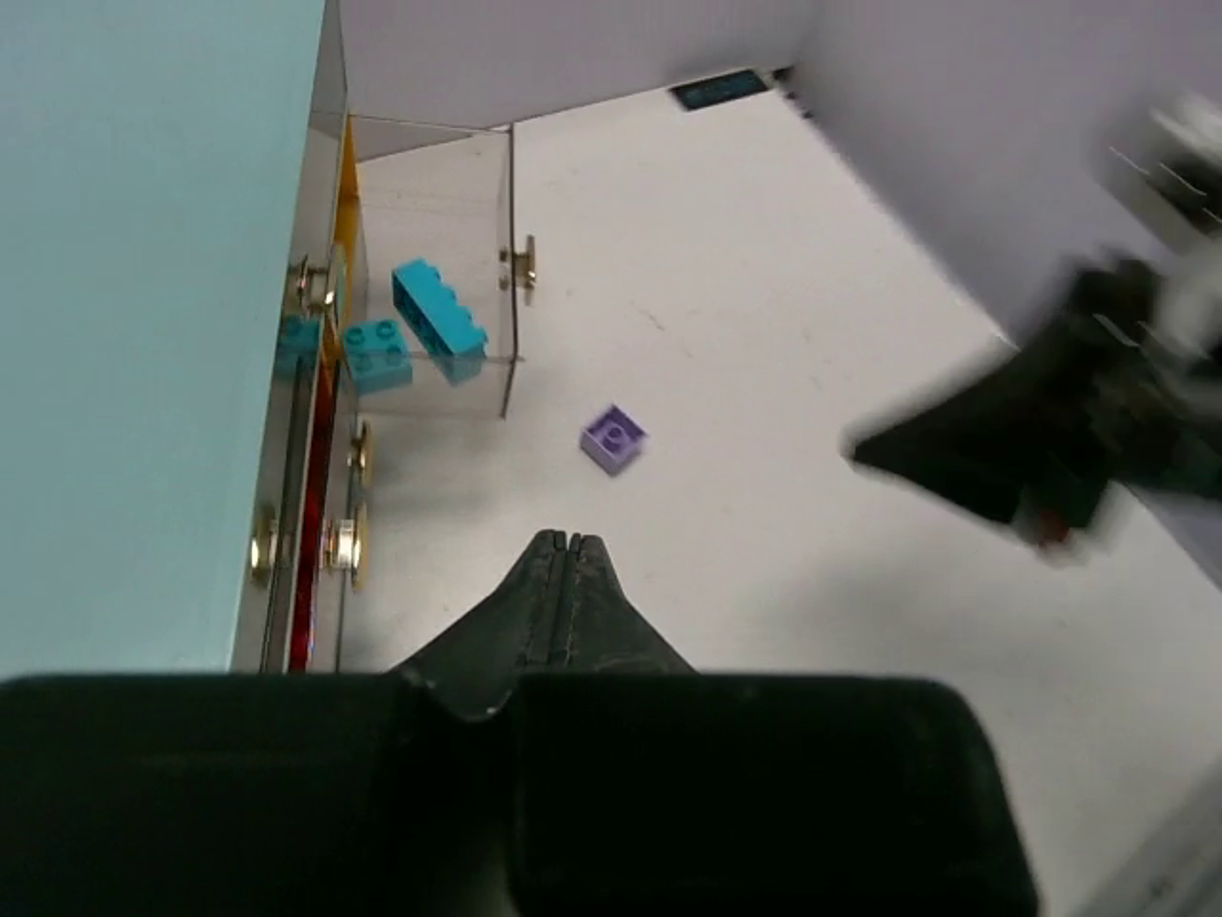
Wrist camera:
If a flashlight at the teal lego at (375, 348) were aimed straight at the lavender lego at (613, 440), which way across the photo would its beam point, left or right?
right

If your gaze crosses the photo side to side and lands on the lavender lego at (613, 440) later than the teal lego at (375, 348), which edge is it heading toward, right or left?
right

